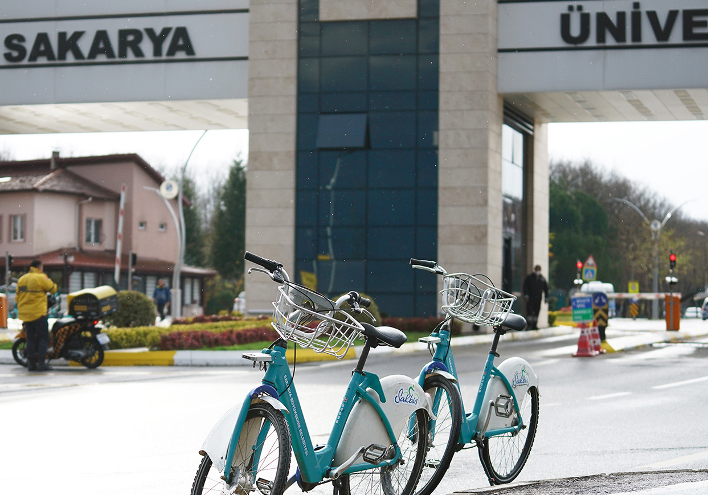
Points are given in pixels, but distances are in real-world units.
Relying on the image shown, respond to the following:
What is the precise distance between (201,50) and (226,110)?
8.02 ft

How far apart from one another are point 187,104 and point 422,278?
8.01 meters

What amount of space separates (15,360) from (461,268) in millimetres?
11569

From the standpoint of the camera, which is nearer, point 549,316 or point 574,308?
point 574,308

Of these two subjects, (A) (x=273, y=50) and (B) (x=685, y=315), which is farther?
(B) (x=685, y=315)

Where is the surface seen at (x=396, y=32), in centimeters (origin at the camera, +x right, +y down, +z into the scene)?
(108, -551, 2543)

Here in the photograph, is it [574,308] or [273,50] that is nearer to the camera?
[574,308]

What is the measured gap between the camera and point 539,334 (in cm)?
2708

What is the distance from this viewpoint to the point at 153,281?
64379 millimetres

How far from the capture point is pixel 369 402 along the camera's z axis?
5147 millimetres

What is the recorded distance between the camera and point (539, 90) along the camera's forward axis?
985 inches

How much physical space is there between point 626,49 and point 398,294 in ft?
27.1

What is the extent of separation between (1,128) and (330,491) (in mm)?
26059

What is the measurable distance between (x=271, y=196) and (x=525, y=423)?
19.5m

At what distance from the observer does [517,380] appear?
21.5 ft

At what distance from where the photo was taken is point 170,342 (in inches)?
733

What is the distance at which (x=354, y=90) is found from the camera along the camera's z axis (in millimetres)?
25595

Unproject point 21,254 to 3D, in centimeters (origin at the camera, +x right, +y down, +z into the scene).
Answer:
(-1978, 41, 5842)

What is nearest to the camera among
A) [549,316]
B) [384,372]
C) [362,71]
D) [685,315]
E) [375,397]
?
[375,397]

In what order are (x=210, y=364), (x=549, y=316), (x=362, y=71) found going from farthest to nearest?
(x=549, y=316)
(x=362, y=71)
(x=210, y=364)

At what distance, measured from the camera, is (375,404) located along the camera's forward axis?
5151 mm

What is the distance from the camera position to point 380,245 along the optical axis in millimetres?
25389

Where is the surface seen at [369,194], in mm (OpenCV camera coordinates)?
(396, -1366, 25467)
